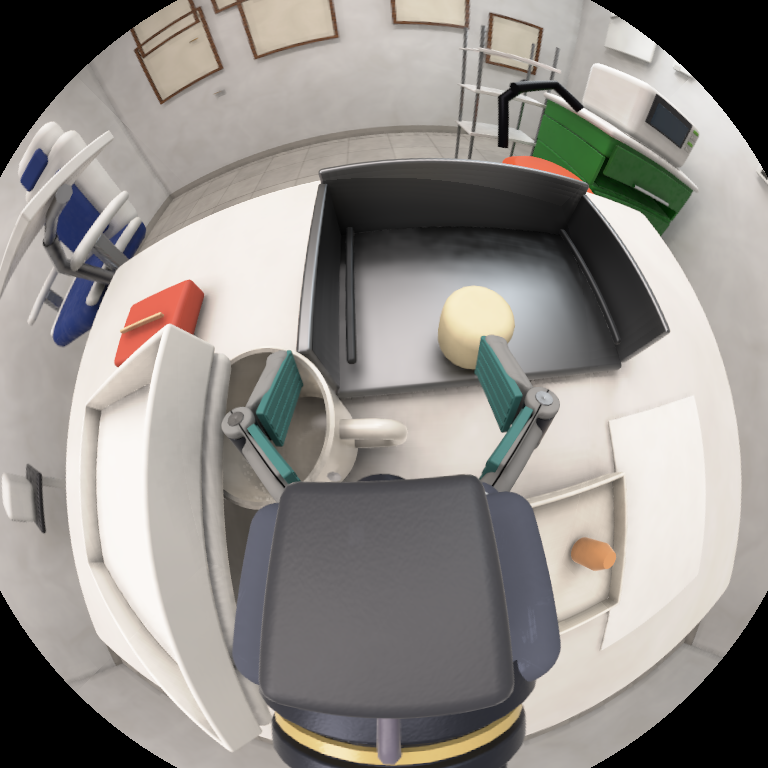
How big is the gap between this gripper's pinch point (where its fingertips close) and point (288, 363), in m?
0.05

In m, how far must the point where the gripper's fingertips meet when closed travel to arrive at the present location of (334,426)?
0.04

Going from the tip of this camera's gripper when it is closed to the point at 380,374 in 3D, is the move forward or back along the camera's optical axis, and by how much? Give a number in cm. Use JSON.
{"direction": "forward", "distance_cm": 7.7}

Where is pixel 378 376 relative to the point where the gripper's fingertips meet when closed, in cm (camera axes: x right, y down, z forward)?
(-0.6, 0.7, 7.6)

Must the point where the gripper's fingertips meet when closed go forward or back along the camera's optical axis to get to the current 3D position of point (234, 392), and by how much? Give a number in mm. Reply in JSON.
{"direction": "forward", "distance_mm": 20}

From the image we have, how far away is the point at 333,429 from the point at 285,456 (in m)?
0.11

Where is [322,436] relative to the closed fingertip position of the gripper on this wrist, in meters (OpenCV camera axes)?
(-0.051, 0.055, 0.070)

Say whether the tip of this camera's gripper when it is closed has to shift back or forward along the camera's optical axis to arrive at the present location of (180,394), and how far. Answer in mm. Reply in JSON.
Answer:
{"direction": "back", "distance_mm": 47}

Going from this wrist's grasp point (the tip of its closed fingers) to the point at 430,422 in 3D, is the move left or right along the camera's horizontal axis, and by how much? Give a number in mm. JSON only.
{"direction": "right", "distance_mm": 36}

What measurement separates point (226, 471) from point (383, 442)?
10.6cm

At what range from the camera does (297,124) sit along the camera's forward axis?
159.5cm

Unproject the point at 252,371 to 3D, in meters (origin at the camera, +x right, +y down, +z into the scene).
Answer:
(-0.085, -0.008, 0.155)

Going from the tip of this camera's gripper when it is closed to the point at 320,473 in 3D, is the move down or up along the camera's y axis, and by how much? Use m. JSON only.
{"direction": "down", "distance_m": 0.055}

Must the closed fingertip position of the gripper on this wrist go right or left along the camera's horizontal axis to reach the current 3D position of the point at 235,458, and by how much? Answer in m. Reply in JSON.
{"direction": "left", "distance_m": 0.103}

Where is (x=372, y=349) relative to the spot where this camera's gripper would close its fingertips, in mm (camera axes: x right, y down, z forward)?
(-11, -16, 84)

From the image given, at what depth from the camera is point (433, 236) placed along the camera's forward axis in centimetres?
25.9

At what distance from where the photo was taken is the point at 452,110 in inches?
60.25

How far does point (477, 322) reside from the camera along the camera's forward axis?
165 millimetres

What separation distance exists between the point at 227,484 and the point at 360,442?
0.312ft

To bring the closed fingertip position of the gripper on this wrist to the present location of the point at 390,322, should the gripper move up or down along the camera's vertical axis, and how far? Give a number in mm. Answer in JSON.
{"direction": "up", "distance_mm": 41}
